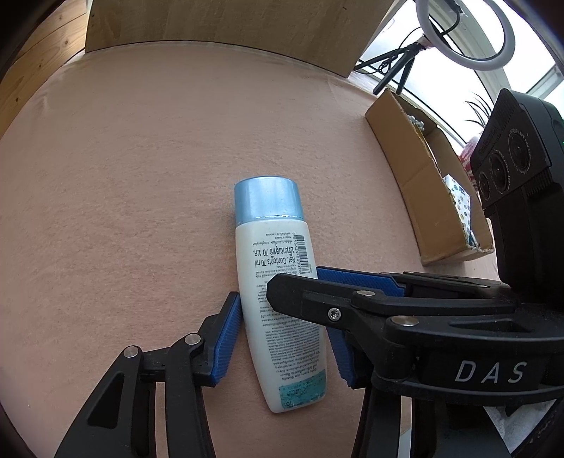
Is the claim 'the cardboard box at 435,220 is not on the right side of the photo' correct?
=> no
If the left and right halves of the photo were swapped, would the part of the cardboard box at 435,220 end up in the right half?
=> no
